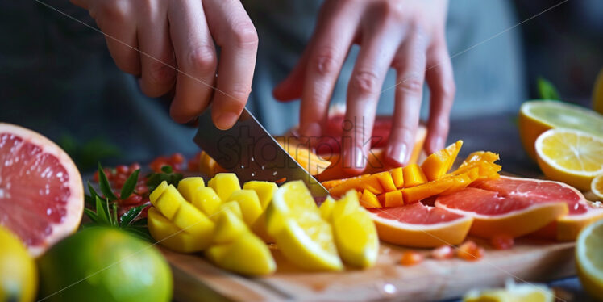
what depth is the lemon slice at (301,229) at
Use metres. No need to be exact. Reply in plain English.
Depth: 0.50 meters.
